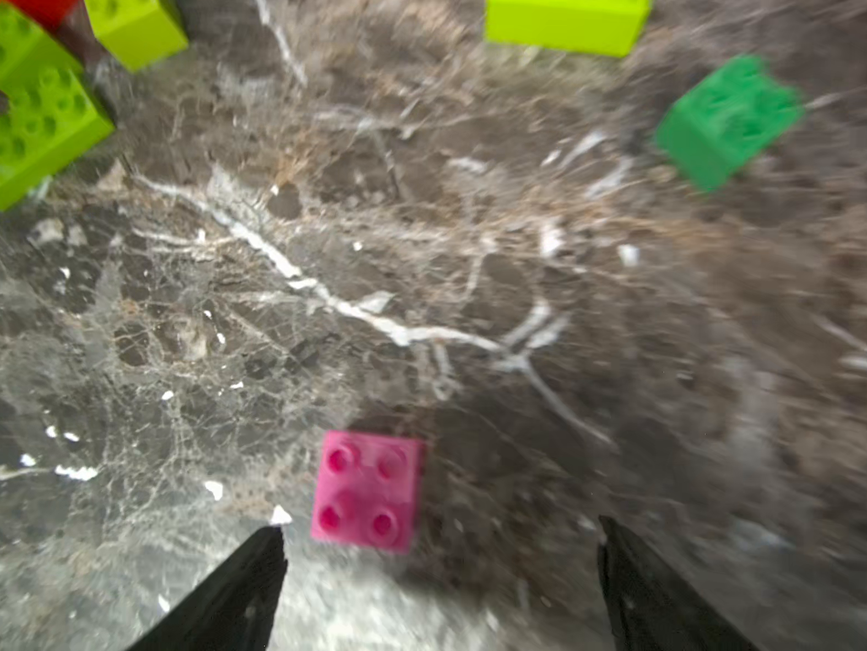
Trading the positions of the pink brick at pixel x=364, y=511 and the square lime brick at pixel x=8, y=48, which of them, the square lime brick at pixel x=8, y=48 or the pink brick at pixel x=364, y=511, moves to the right?
Answer: the square lime brick
In a list sorted by increasing x-coordinate, would an object exactly at the image centre come before or after the green toy block at pixel x=727, y=119?
Answer: before
Which direction should the pink brick at pixel x=364, y=511 be nudged, left or right, to bring it sideways toward the green brick at pixel x=577, y=20 in the picture?
Answer: right
With y measured downward from the top of the image, whose center has the lower y number, the pink brick at pixel x=364, y=511 or the square lime brick at pixel x=8, y=48?
Answer: the square lime brick
Scanning the photo from the right edge inward, does the green brick at pixel x=577, y=20 show up later than the square lime brick at pixel x=8, y=48?
Answer: no
